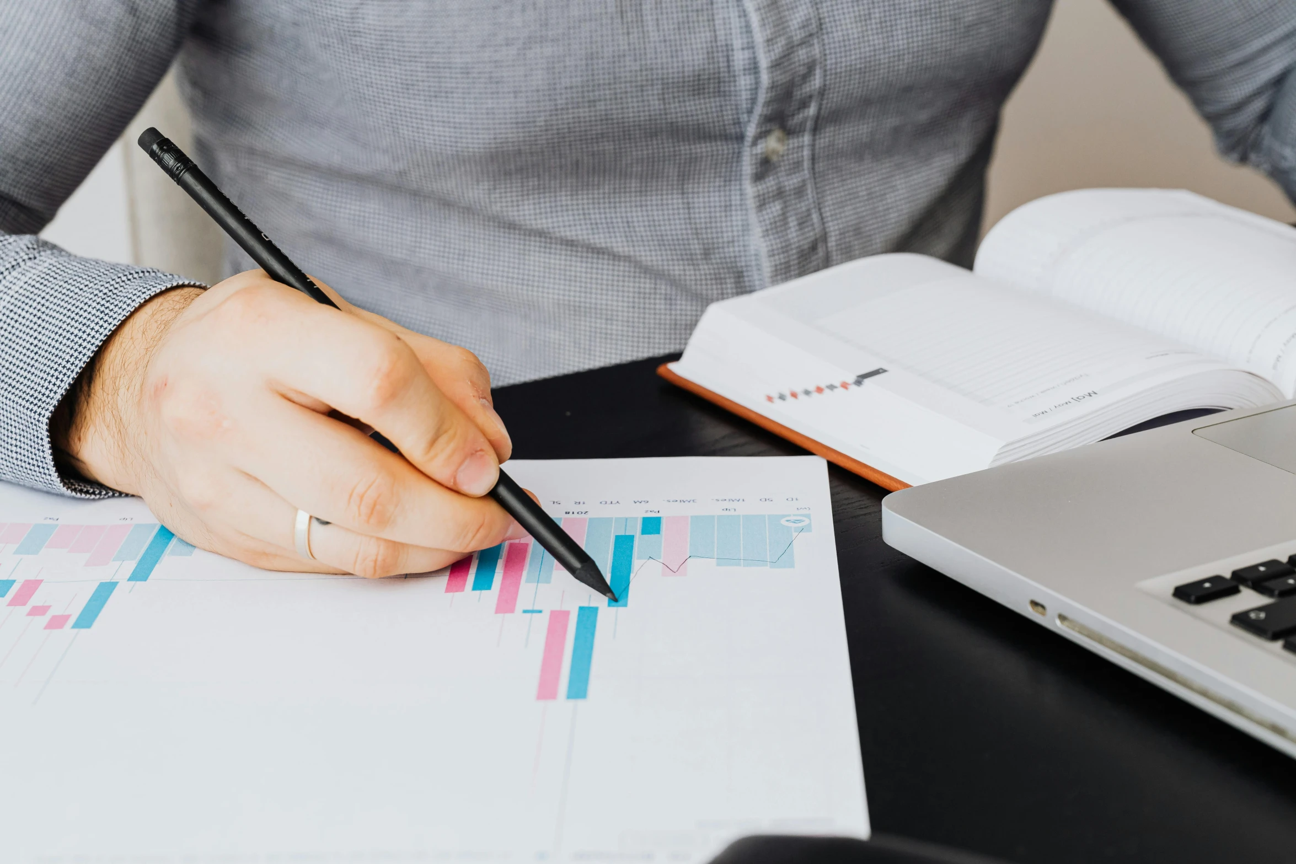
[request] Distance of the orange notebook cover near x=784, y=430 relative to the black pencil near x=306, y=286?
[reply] about 0.151 m
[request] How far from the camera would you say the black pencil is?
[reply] about 0.400 m
